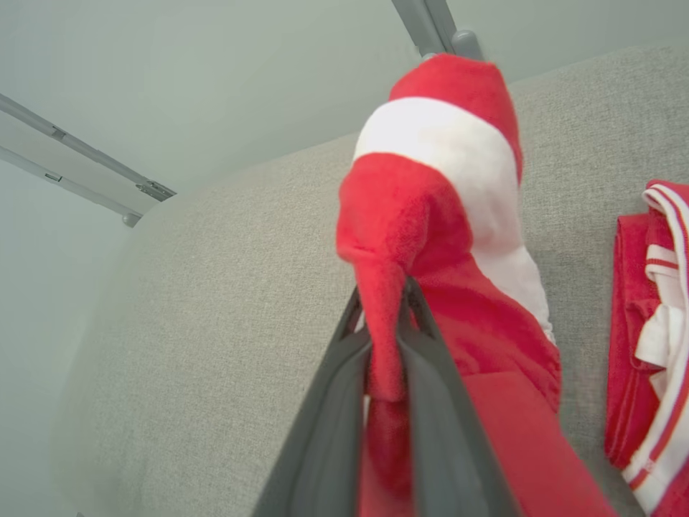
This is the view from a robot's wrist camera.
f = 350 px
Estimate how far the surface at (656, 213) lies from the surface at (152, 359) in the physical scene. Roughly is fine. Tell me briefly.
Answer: Approximately 499 mm.
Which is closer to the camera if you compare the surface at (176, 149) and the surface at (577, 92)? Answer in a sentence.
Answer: It looks like the surface at (577, 92) is nearer.
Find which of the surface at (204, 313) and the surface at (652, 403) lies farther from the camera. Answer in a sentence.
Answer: The surface at (204, 313) is deeper.
